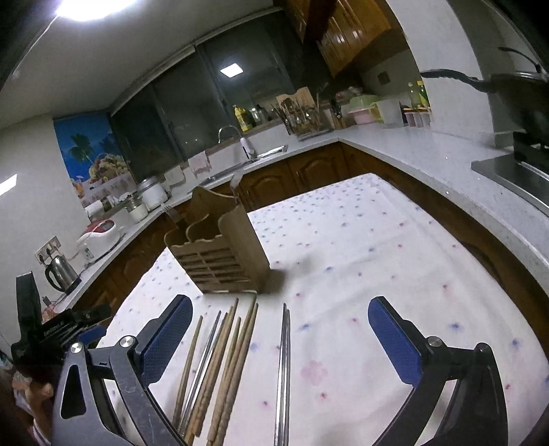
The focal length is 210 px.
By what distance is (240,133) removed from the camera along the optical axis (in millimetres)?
1633

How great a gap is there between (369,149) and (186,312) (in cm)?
76.5

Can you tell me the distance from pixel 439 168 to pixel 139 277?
1530 millimetres

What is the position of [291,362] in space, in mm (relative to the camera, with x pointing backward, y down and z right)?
(-205, 141, 14)

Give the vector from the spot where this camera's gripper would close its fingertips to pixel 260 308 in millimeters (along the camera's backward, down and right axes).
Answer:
(-171, 72, -28)

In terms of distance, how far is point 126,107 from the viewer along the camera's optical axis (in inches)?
64.85

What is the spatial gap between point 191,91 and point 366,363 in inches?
93.44

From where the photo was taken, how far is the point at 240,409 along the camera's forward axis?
0.168 m

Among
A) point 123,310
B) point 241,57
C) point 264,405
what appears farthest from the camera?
point 241,57

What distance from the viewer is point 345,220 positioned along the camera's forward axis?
415 mm

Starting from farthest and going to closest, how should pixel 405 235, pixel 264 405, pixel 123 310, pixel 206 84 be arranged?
pixel 206 84, pixel 123 310, pixel 405 235, pixel 264 405

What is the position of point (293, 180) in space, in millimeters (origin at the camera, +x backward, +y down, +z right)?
(-1328, -352, 91)

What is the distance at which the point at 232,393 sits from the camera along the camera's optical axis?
18.9cm

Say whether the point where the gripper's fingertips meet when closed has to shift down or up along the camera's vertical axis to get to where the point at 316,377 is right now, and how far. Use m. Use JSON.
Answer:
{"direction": "down", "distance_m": 0.109}

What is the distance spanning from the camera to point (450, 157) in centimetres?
35.9

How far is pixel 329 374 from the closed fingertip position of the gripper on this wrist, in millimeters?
124

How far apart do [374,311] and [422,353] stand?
41 millimetres

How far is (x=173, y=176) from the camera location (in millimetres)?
1886

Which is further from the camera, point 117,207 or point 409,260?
point 117,207

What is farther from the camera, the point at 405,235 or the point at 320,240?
the point at 320,240

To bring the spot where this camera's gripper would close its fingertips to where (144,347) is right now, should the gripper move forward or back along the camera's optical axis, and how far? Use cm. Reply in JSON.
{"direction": "back", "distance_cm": 6.8}

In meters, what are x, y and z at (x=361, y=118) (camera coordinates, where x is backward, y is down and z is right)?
(-1.330, -0.878, 0.622)

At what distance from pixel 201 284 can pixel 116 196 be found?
2.110m

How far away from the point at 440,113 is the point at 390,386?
0.848 metres

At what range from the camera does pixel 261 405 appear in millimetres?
167

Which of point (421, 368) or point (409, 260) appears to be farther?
point (409, 260)

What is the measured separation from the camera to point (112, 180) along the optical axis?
5.477 feet
